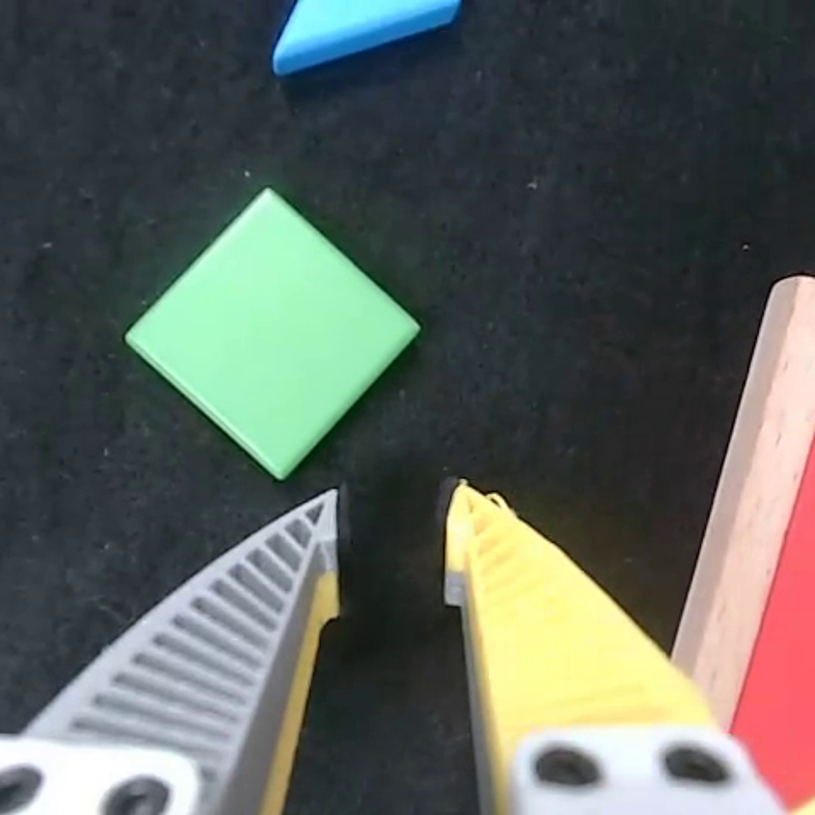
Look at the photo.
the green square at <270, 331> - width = 3.4 cm
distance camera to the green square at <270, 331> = 12.7 cm
